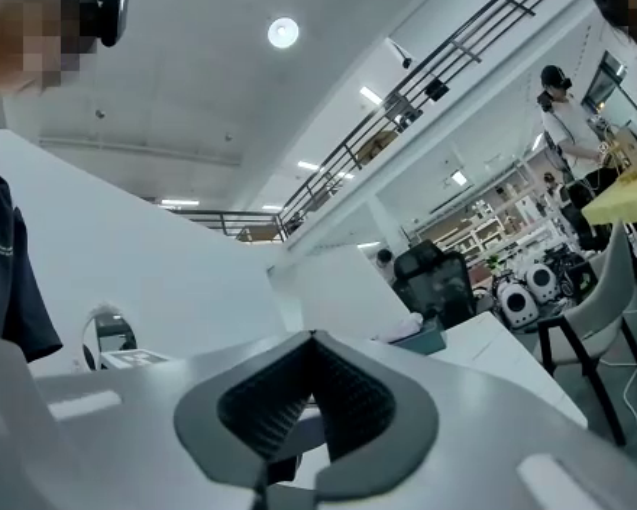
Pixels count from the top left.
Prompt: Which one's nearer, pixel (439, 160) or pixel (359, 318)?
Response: pixel (359, 318)

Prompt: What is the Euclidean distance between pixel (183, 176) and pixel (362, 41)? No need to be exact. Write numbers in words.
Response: five hundred fifty-six centimetres

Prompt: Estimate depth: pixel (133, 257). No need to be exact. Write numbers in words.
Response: one hundred seventy-two centimetres

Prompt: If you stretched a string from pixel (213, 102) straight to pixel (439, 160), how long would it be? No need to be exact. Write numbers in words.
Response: four hundred seventy-seven centimetres

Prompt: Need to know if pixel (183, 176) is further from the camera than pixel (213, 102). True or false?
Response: true

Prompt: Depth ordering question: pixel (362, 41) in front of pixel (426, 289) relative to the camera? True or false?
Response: false

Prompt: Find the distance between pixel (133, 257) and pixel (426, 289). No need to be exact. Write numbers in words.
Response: two hundred forty-seven centimetres

